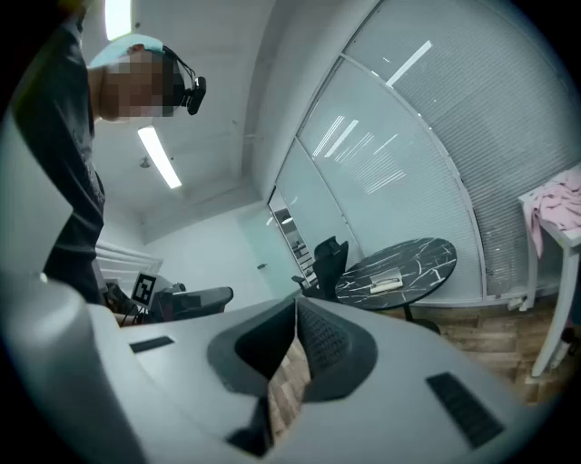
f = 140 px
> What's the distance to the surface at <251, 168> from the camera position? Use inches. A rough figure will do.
Around 134in.
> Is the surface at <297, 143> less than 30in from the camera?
Nope.
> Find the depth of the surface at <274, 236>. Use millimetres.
Around 3260mm.
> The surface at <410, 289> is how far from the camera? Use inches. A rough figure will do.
Around 18in.
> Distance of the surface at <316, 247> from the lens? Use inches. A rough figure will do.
Around 52in.
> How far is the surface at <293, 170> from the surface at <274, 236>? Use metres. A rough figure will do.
Around 1.72m.
